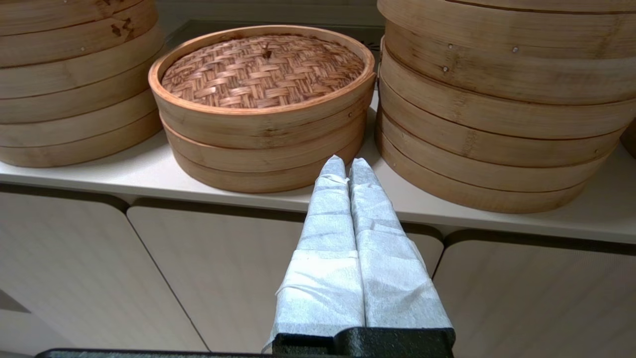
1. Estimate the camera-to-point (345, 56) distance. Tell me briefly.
It's about 41.1 cm away.
